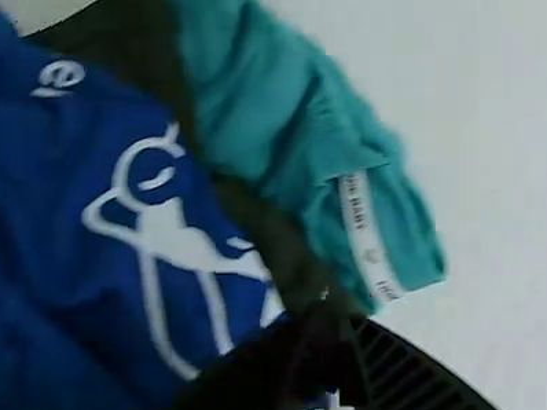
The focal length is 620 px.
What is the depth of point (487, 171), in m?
0.248
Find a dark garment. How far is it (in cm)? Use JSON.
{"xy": [124, 32], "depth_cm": 23.4}
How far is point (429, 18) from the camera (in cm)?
24.3
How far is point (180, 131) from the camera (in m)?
0.229
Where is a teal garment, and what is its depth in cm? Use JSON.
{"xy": [282, 121], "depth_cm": 23.5}
